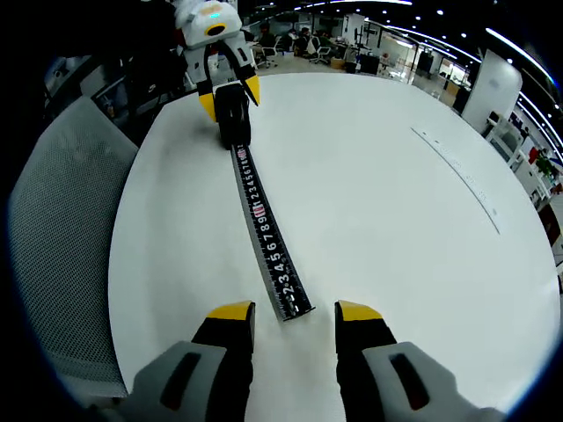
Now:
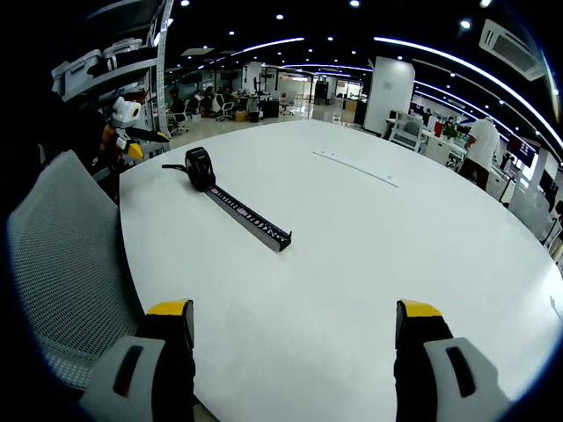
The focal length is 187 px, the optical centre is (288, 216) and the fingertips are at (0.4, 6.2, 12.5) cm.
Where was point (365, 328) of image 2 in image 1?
out of view
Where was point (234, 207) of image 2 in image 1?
[250, 186]
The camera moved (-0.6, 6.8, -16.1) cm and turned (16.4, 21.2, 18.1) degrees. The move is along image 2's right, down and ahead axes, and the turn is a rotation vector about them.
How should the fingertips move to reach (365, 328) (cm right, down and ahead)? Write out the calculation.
Match in image 1: out of view, so can't triangulate
Estimated depth ~ 17.8 cm
Right of the camera ~ 9.1 cm
Down from the camera ~ 13.2 cm
Offset = (right, down, depth) - fingertips = (9.1, 13.2, 17.8) - (0.4, 6.2, 12.5) = (8.7, 7.0, 5.3) cm
Between the fingers? no
